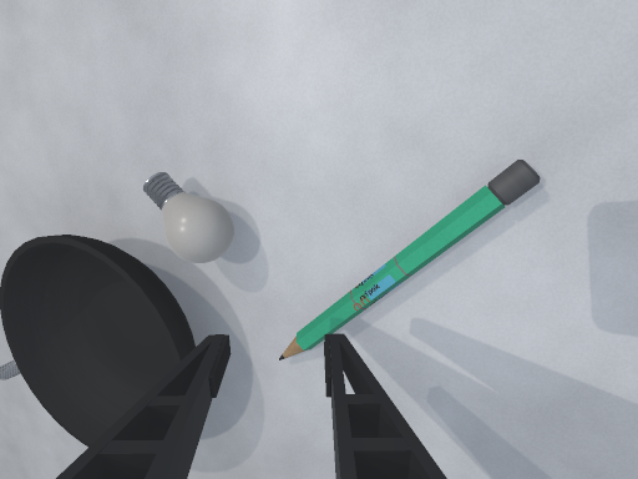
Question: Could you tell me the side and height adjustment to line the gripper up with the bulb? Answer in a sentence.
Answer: The end effector points straight at the bulb after shifting 34 millimetres to the left and 23 millimetres up.

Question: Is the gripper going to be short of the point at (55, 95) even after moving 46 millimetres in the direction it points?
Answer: yes

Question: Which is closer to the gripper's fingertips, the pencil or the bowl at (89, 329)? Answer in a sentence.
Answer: Relative to the fingertips, the closer of the pencil and the bowl is the pencil.

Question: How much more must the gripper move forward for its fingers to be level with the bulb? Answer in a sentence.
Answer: In the pointing direction, the distance still to close between the jaws and the bulb is 41 millimetres.

